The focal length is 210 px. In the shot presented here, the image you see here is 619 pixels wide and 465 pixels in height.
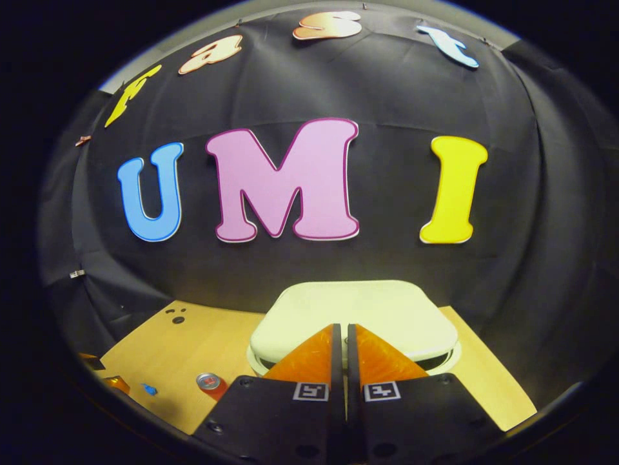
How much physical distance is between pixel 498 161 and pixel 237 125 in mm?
633

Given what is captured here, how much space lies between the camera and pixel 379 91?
12.94 inches

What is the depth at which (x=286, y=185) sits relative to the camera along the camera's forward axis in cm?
42.9

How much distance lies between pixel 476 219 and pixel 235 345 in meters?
0.762

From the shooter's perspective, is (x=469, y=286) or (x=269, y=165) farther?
(x=469, y=286)

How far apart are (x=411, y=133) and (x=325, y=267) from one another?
400mm

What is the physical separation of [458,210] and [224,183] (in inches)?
21.62

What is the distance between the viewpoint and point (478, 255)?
43.2 cm

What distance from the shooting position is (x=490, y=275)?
1.463ft

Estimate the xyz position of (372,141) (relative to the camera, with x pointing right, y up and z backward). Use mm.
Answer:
(120, 212, -374)

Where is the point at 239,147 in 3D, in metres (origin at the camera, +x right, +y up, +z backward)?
(-0.161, 0.211, -0.411)

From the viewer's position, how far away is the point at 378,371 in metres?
0.080

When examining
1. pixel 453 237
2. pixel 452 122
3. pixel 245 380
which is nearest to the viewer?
pixel 245 380

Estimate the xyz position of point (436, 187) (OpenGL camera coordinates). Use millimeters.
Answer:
(272, 115, -386)

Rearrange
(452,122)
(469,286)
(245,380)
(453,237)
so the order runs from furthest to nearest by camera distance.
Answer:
(469,286) → (453,237) → (452,122) → (245,380)

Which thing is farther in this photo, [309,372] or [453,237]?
[453,237]

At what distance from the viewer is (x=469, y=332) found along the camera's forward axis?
15.39 inches

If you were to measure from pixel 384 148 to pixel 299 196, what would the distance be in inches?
8.26

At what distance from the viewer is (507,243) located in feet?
1.302

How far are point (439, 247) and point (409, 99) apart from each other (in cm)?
40.8

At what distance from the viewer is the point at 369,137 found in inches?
14.66

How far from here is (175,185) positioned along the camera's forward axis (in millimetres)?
459

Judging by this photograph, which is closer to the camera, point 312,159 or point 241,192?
point 312,159
